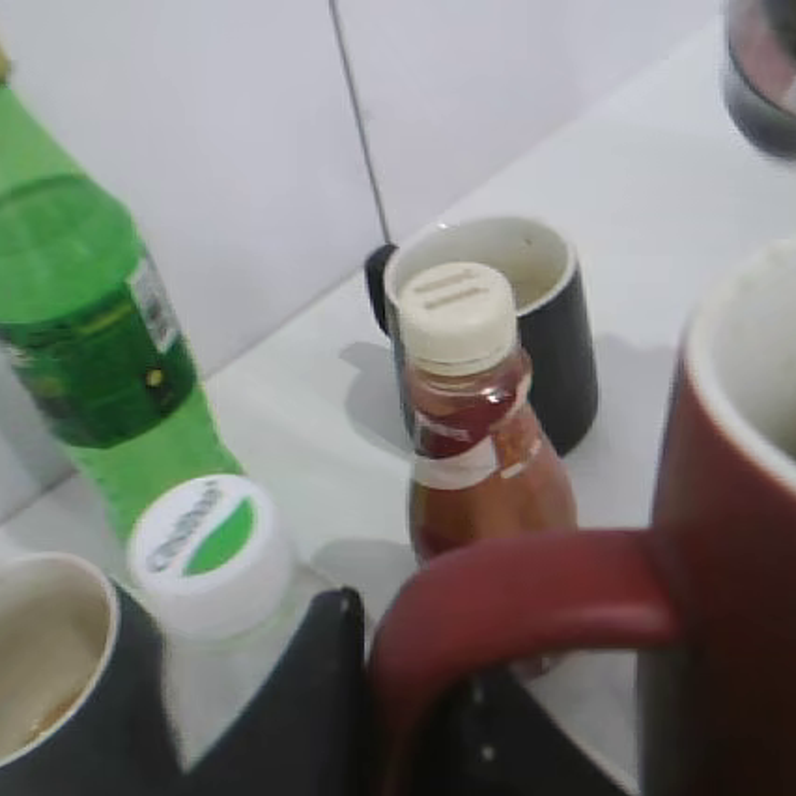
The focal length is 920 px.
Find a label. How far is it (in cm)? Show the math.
Position in the image: (105, 369)
Endpoints: (30, 392), (179, 331)
Size in the image = sqrt((179 - 30)**2 + (392 - 331)**2) = 161 px
Actual size ~ 5.6 cm
Distance = focal length * actual size / size in the image = 920 * 5.6 / 161 = 32.0 cm
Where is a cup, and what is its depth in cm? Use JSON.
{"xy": [36, 776], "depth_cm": 26.2}
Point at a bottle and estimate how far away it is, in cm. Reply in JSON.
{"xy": [56, 266], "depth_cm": 29.3}
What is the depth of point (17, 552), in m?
0.441
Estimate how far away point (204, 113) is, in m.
0.440
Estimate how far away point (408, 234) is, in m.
0.571
